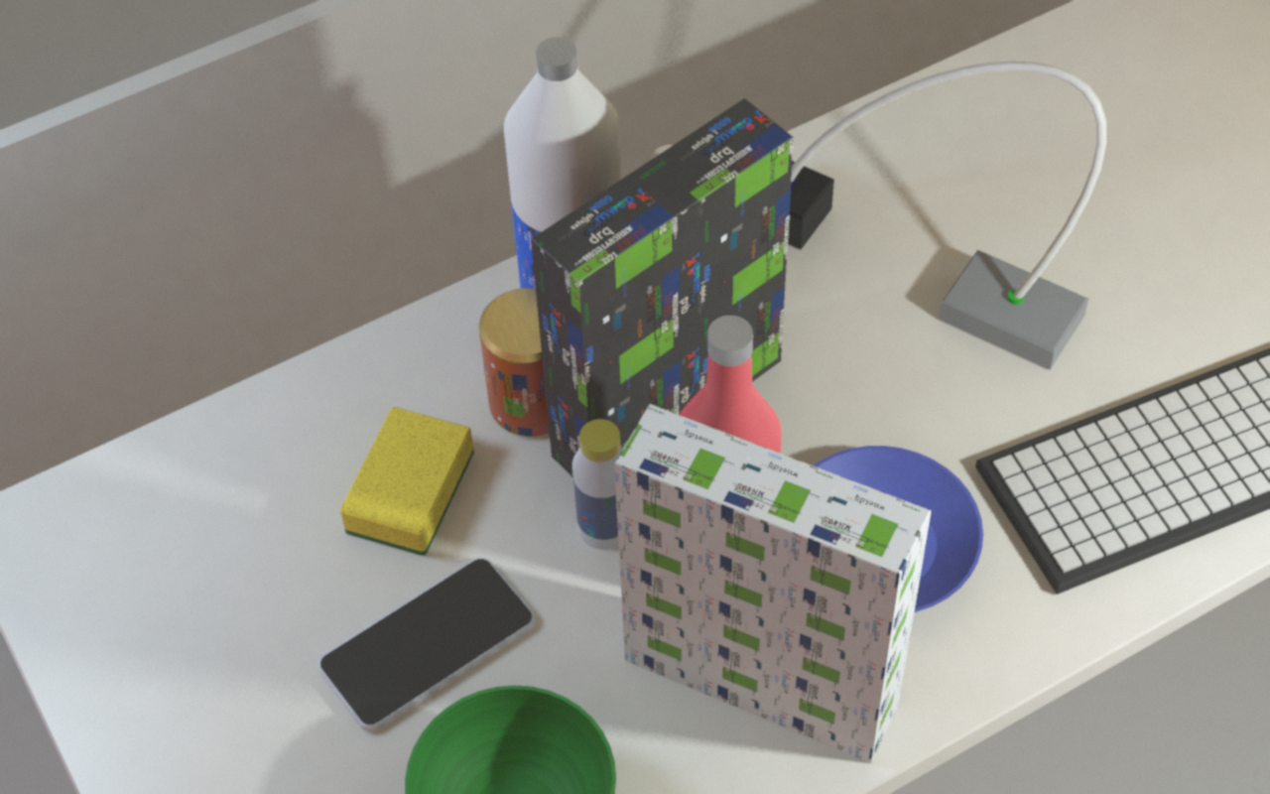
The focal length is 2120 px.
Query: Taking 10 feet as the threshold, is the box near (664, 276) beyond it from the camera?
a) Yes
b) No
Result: b
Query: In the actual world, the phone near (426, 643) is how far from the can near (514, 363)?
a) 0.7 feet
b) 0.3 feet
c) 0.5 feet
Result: a
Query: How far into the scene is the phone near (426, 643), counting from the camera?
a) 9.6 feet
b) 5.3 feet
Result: b
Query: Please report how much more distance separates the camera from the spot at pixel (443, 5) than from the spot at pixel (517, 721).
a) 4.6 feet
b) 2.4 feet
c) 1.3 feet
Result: c
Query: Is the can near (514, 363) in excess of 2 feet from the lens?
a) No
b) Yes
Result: b
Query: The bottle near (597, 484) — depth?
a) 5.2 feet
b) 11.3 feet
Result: a
